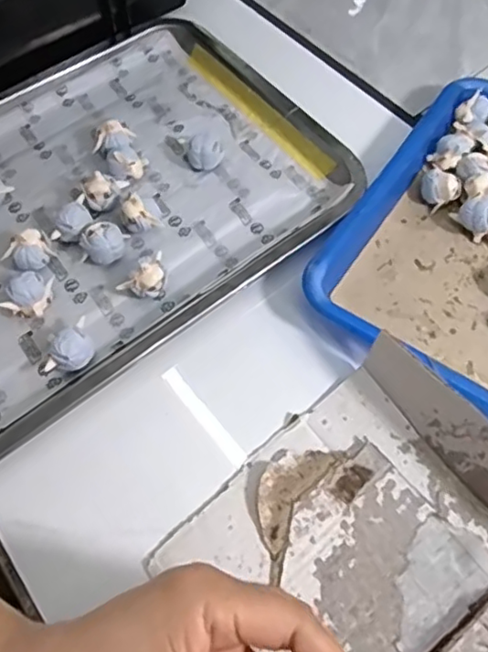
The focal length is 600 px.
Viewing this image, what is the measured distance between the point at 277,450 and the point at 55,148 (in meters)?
0.288

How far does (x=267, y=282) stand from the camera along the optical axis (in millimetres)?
383

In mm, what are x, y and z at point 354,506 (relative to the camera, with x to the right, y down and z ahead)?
(59, 95, 340)

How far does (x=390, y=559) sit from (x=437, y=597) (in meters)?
0.027

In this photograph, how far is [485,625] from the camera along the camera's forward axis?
32.0 centimetres

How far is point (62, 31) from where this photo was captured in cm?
50.3

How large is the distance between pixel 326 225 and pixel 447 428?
5.82 inches

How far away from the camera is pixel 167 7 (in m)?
0.525

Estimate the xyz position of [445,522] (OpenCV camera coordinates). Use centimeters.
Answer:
(10.7, 10.2, 33.7)

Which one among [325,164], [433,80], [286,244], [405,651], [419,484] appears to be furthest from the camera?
[433,80]

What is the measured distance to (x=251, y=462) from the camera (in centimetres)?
35.3

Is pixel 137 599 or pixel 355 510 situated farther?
pixel 355 510

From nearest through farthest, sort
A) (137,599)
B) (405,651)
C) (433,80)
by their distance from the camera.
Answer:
(137,599)
(405,651)
(433,80)

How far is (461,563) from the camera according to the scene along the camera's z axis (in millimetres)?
328

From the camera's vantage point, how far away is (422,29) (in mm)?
508

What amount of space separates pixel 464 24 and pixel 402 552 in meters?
0.438

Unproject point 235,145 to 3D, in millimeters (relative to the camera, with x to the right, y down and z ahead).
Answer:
(-7, -139, 451)

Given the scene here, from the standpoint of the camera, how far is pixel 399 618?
0.319 metres

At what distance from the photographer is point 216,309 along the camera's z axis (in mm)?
376

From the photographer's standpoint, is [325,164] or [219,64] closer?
[325,164]

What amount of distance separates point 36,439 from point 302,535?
156 millimetres

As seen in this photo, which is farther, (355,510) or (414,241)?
(414,241)

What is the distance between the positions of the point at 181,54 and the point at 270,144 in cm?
13.1
